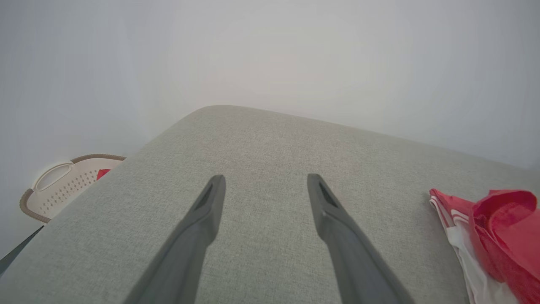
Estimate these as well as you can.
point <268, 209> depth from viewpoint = 24.4 centimeters.
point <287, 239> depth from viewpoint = 21.5 centimeters.
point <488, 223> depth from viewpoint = 18.5 centimeters.
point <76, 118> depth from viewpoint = 56.1 centimeters.
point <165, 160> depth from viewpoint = 30.7 centimeters.
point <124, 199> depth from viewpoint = 24.5 centimeters.
